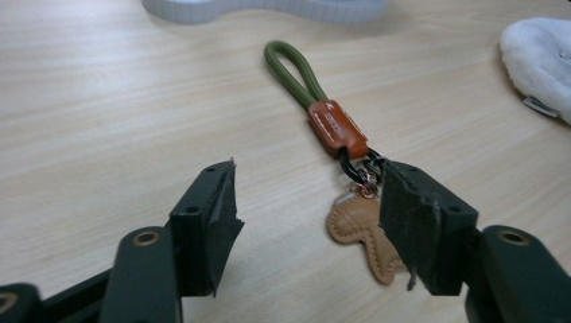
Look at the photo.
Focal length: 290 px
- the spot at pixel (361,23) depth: 266 mm.
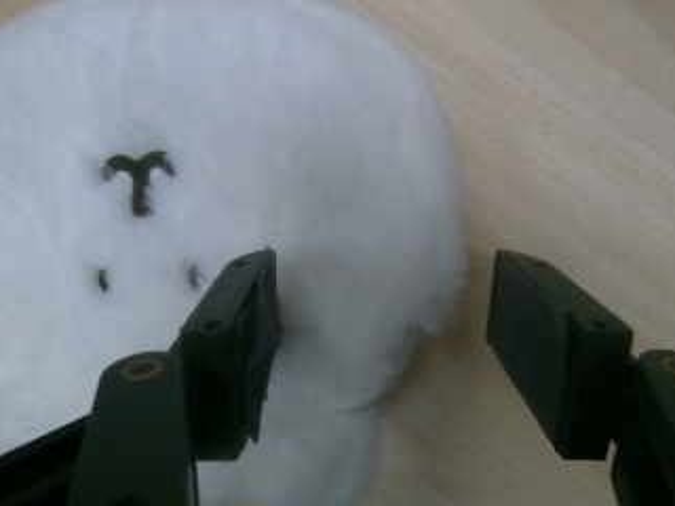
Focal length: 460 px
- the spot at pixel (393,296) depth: 109 mm.
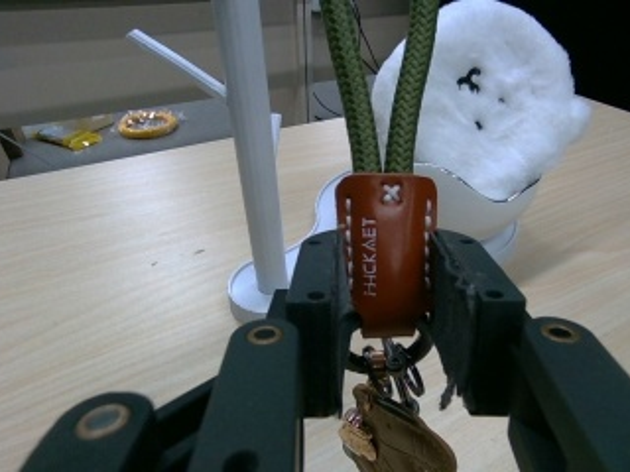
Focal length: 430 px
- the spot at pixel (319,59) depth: 1721 mm.
